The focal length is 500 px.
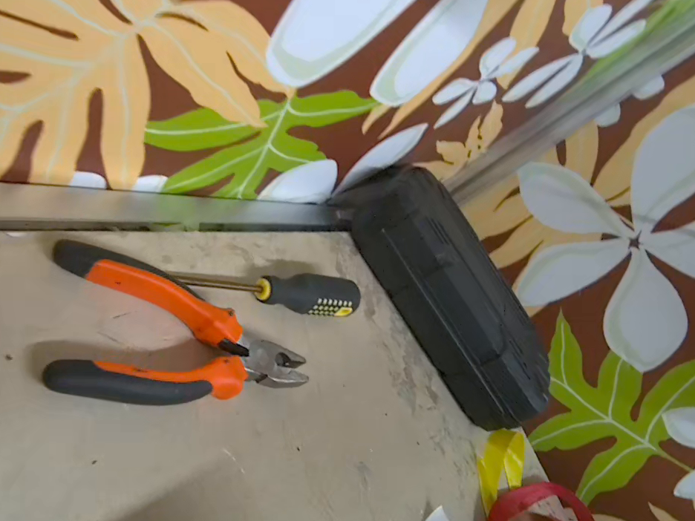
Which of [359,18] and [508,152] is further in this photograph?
[508,152]

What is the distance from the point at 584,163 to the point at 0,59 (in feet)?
2.04

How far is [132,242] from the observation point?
270 mm

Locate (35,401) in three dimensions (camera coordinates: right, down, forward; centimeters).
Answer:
(-12.8, 5.4, 18.2)

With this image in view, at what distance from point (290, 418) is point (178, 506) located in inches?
3.96

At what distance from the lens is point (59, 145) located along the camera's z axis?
24.7 cm

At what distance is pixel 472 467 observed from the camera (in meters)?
0.47

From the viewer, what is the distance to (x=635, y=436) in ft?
2.07

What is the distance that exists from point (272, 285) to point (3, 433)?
0.18 meters

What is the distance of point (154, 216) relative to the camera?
30.9 cm

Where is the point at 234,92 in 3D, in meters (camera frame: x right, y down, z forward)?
(-0.068, -0.091, 0.294)

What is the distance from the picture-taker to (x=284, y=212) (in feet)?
1.48

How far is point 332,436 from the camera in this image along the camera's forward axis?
1.074 feet

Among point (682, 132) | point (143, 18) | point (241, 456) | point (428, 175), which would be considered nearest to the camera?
point (143, 18)

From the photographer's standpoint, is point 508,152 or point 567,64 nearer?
point 567,64

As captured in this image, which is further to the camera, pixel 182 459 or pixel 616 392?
pixel 616 392

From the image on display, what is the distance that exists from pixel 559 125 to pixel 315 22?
1.432 ft

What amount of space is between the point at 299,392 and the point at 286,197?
0.654ft

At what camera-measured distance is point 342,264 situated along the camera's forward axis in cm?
45.8

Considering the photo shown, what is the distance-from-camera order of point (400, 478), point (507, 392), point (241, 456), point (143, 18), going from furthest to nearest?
point (507, 392) → point (400, 478) → point (241, 456) → point (143, 18)

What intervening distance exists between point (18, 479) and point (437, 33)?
1.134 ft

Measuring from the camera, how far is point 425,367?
0.49m

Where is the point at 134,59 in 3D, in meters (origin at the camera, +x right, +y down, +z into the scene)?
(-0.101, -0.088, 0.231)
